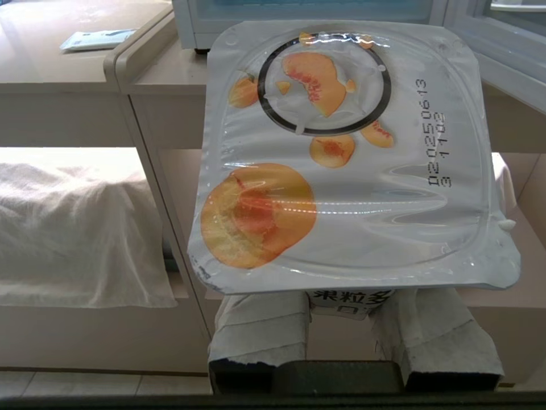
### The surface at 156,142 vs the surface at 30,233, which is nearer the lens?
The surface at 156,142

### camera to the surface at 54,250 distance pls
0.87 m

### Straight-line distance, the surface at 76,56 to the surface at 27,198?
0.42 m

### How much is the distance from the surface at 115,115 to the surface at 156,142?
0.07 m

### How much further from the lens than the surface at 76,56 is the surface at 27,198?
0.27 m

